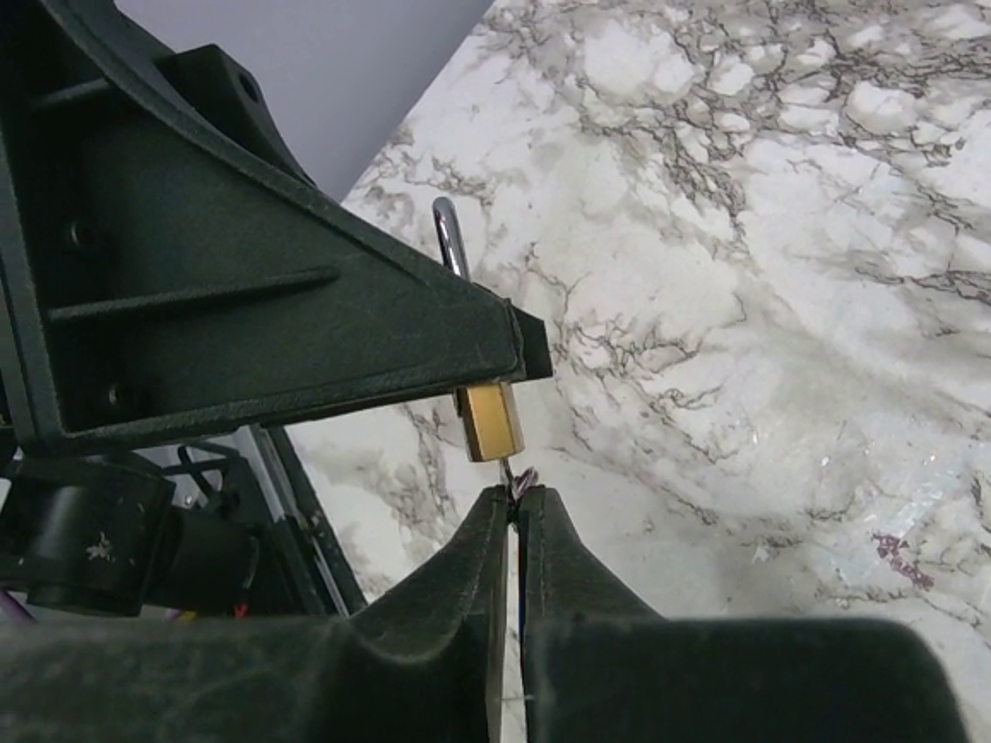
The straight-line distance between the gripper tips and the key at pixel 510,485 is 0.9cm.
